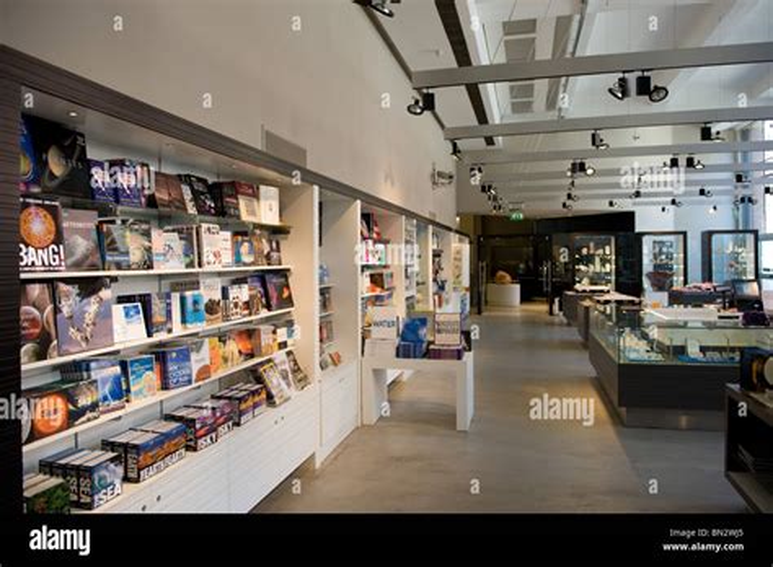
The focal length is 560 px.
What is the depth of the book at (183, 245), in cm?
339.4
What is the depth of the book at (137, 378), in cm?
295.3
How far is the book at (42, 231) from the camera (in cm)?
224.6
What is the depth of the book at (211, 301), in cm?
366.2
